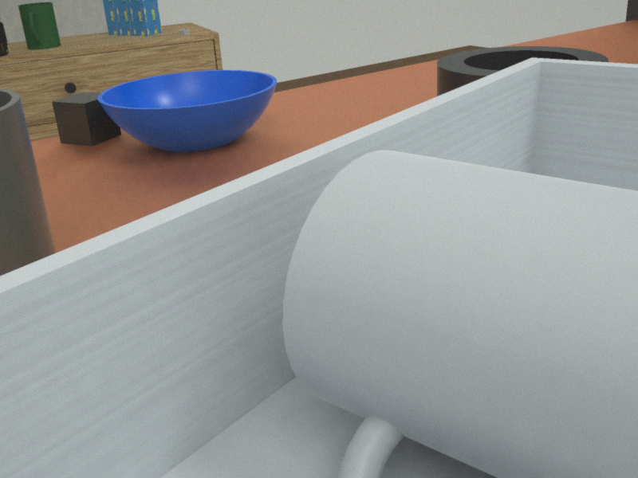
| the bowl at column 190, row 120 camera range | 46.5 centimetres |
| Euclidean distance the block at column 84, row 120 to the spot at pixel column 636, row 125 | 37.9 centimetres |
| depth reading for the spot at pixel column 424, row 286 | 15.2 centimetres |
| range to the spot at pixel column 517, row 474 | 15.0 centimetres |
